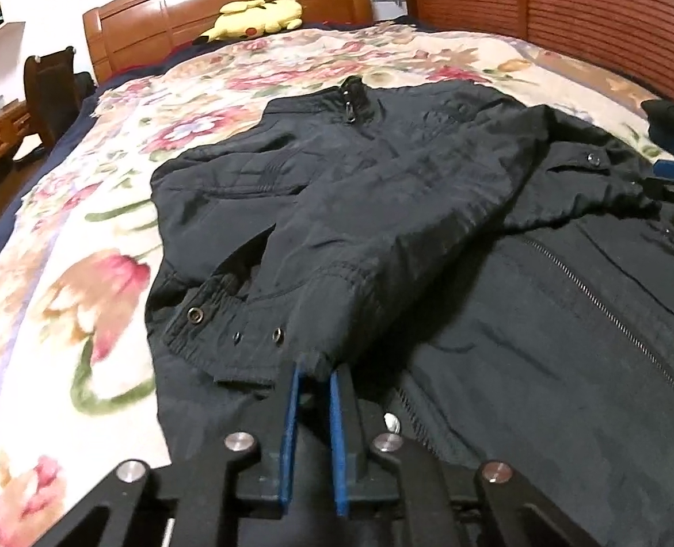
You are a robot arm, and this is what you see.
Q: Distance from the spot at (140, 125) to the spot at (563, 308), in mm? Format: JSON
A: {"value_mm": 865}
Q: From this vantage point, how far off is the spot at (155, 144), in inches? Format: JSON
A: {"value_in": 21.4}
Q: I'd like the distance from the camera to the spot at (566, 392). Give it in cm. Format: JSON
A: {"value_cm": 13.5}
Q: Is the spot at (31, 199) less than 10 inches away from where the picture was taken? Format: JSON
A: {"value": false}
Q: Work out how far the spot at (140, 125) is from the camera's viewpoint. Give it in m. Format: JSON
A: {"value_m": 0.689}
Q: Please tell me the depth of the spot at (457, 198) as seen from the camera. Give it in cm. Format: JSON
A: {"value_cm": 23.3}
